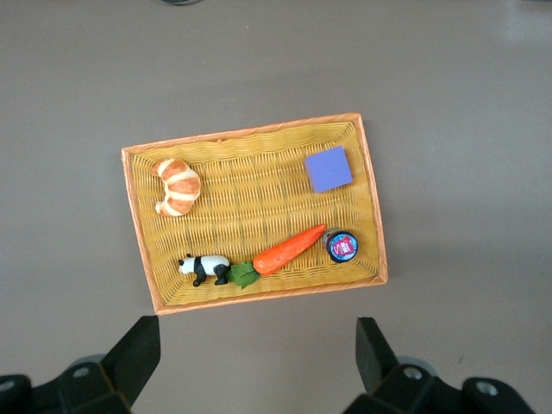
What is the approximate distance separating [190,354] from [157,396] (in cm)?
10.6

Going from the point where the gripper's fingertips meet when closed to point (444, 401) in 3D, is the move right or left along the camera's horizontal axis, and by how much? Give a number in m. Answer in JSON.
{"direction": "right", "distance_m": 0.060}

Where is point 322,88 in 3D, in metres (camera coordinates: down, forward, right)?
(-0.218, 0.594, 0.077)

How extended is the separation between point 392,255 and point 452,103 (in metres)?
0.293

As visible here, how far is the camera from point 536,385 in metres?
0.615

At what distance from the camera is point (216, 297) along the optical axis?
1.856 ft

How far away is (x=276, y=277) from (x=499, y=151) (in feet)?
1.509

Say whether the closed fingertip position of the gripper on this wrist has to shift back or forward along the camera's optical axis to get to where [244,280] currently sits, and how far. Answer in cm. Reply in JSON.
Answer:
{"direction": "forward", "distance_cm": 40.9}

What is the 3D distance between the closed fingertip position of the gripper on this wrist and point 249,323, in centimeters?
48.1

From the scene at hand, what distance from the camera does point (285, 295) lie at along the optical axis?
1.803ft

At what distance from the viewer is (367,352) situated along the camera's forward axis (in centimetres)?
13.0

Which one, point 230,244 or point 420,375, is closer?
point 420,375

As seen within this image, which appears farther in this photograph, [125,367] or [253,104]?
[253,104]

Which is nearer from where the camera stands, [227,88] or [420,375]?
[420,375]

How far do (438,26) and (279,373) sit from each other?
27.26 inches

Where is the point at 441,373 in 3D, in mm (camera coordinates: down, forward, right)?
(303, 618, 303)

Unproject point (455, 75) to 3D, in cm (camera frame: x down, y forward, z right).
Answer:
(-24.0, 58.9, 31.4)

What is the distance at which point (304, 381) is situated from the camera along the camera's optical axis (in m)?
0.623

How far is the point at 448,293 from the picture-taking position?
61.0cm

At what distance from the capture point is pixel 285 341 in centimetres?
62.0

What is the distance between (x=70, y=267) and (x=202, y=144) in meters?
0.347

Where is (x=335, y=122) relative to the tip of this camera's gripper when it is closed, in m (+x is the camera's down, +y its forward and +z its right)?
(-0.206, 0.378, 0.103)

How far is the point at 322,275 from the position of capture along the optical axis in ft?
1.915

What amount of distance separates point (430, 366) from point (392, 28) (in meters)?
0.617

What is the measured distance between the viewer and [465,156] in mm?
596
